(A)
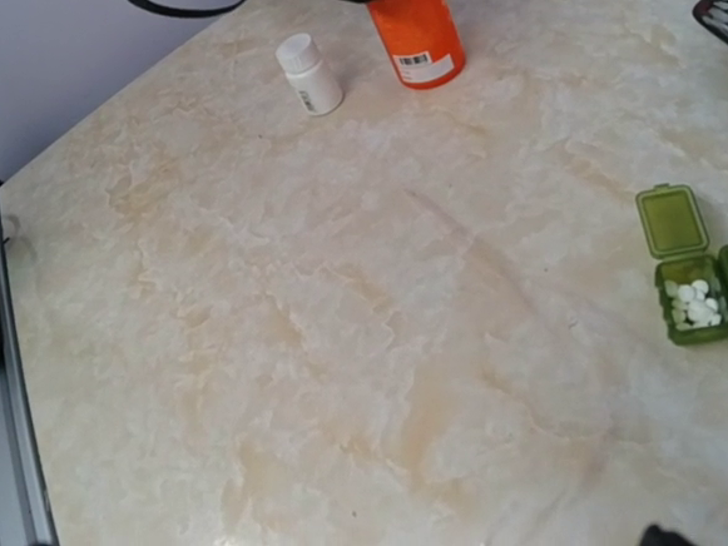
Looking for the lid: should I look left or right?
right
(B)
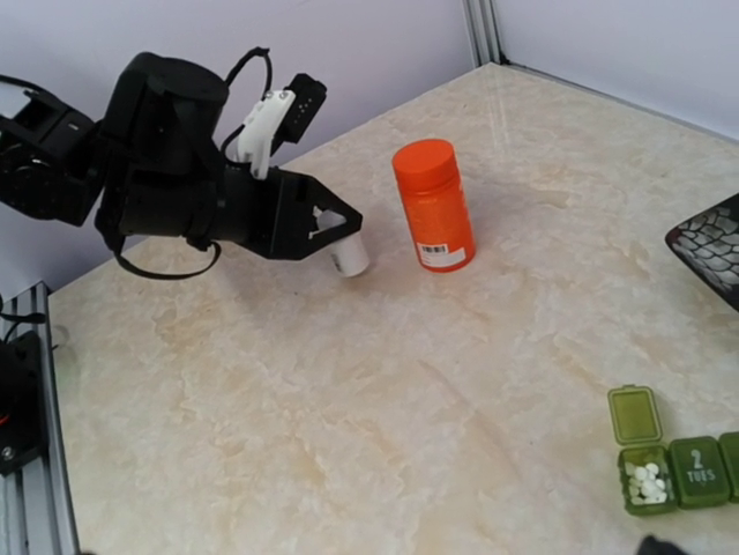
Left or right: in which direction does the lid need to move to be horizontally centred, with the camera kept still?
left
